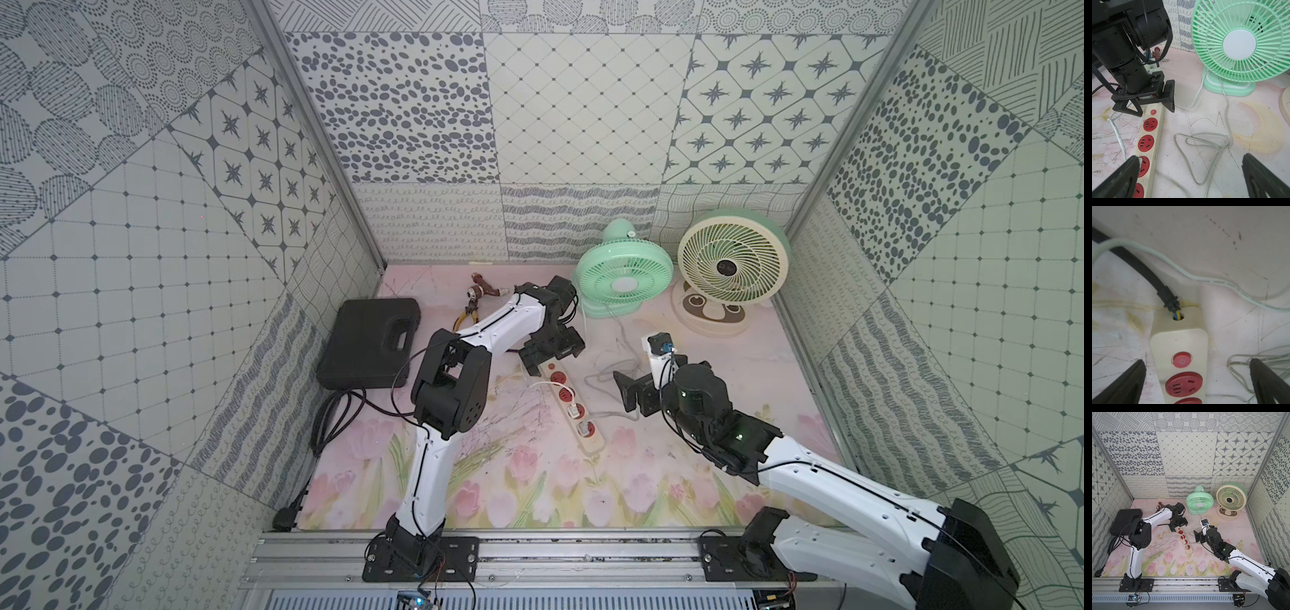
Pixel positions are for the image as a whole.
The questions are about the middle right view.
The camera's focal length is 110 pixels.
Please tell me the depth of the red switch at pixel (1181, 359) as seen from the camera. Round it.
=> The red switch at pixel (1181, 359) sits about 0.10 m away.
